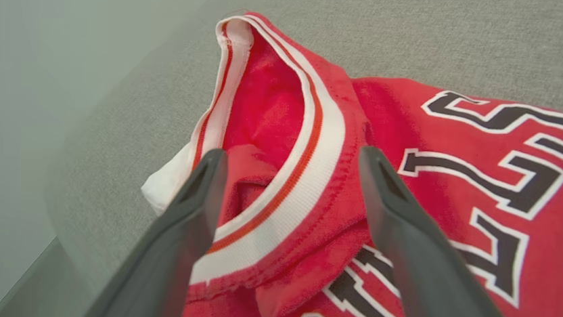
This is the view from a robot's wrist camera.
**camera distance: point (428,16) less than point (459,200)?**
no

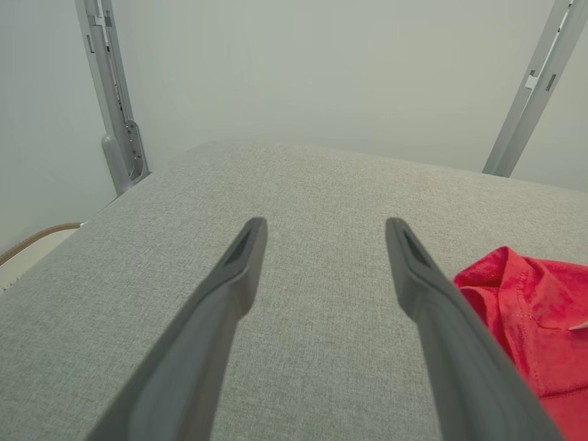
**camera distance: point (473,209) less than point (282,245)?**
no

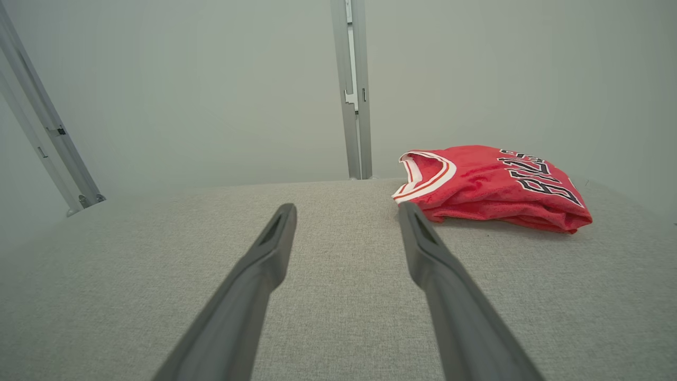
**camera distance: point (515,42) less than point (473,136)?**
yes

